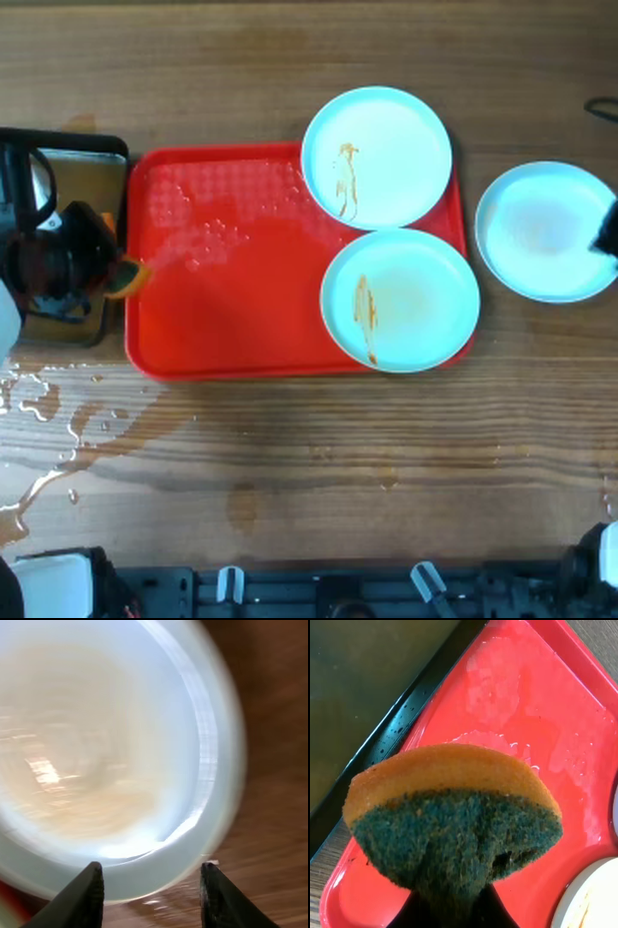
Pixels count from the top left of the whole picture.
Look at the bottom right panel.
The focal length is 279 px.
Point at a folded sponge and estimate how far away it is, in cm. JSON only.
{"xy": [454, 821], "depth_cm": 6.6}
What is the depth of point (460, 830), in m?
0.07
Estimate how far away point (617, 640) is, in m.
0.27
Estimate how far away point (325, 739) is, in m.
0.17
